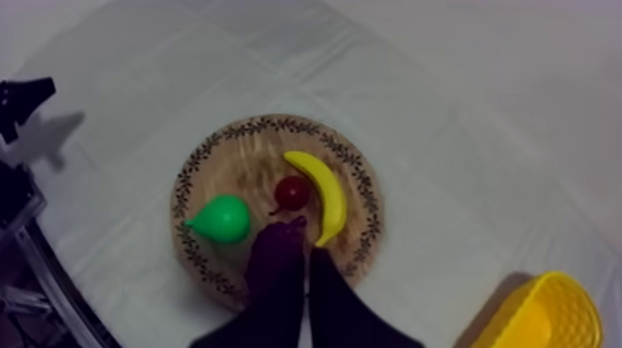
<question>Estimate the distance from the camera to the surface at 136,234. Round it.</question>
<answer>About 49 cm</answer>
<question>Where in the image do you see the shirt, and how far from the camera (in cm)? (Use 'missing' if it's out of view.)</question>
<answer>missing</answer>
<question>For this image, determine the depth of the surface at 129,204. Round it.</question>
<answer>About 51 cm</answer>
